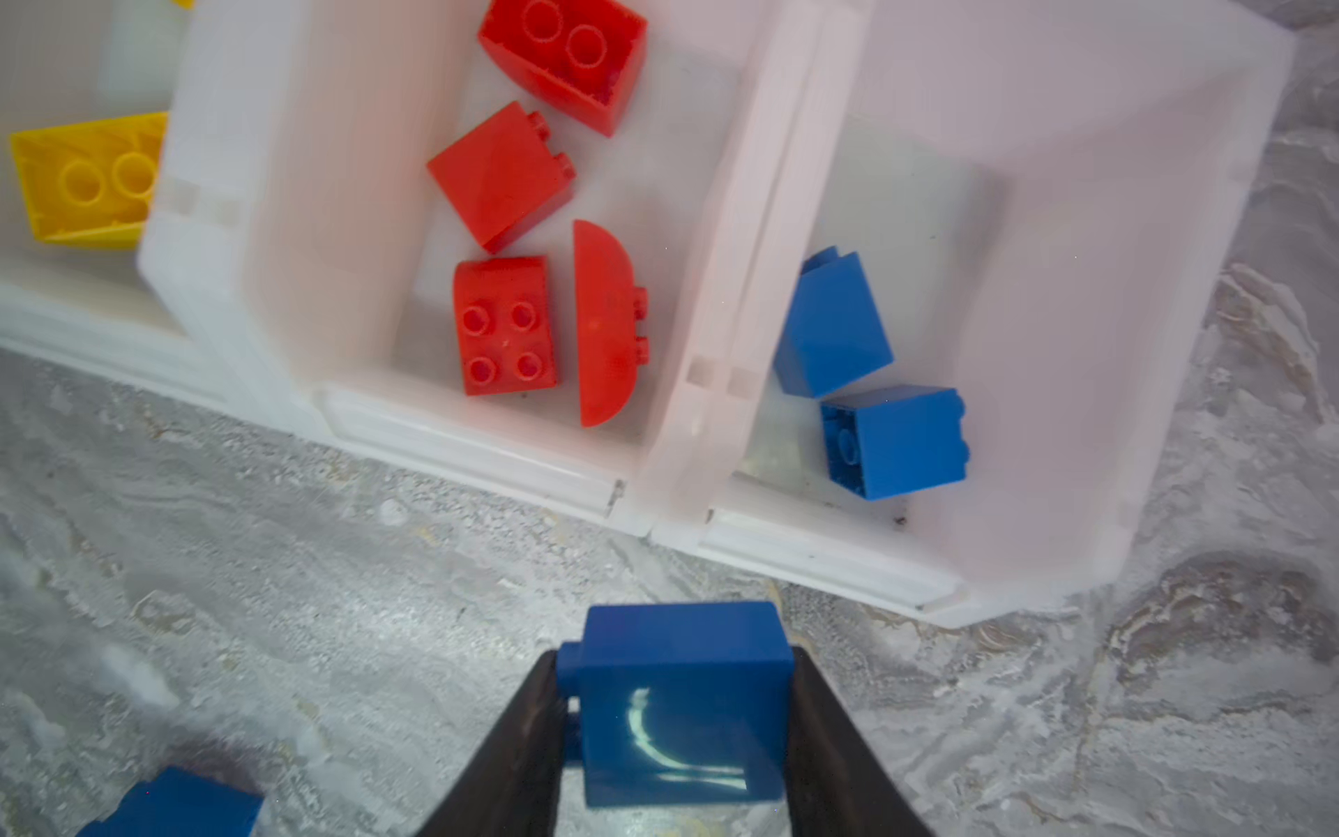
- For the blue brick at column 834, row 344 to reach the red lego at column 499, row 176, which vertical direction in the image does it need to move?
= up
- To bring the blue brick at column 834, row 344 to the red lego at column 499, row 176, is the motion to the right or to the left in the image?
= left
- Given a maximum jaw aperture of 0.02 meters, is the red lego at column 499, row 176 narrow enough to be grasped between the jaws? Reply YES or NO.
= NO
